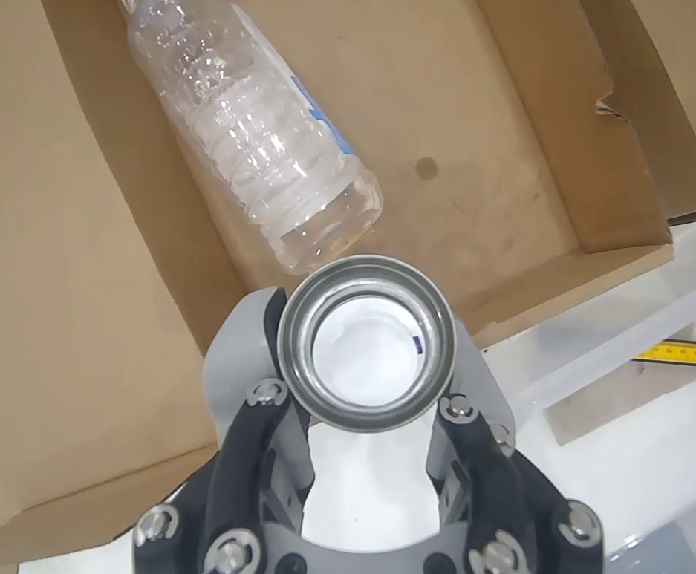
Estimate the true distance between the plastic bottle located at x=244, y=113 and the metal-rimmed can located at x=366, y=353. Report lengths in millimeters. 129 mm
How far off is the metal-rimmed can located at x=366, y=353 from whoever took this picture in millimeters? 102 mm
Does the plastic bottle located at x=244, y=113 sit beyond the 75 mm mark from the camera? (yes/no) yes
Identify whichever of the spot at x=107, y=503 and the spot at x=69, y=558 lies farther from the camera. the spot at x=69, y=558
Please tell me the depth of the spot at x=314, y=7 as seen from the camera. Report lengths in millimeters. 224 mm
